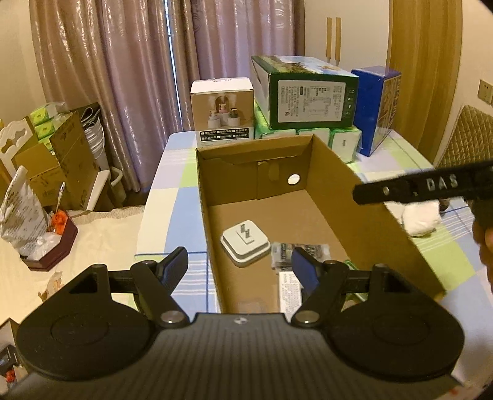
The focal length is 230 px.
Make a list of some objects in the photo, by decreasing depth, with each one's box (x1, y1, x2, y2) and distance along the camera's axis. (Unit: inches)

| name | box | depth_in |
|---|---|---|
| brown cardboard carton | [15, 113, 99, 210] | 34.4 |
| dark red tray | [21, 217, 78, 271] | 25.5 |
| white brown product box | [191, 78, 254, 147] | 18.2 |
| open cardboard box | [196, 136, 444, 313] | 18.1 |
| blue box | [351, 66, 401, 156] | 17.6 |
| green tissue pack | [251, 56, 358, 130] | 16.6 |
| crumpled white tissue | [402, 200, 441, 237] | 13.6 |
| white plug adapter | [220, 220, 271, 267] | 13.2 |
| small plastic packet | [271, 242, 331, 271] | 12.9 |

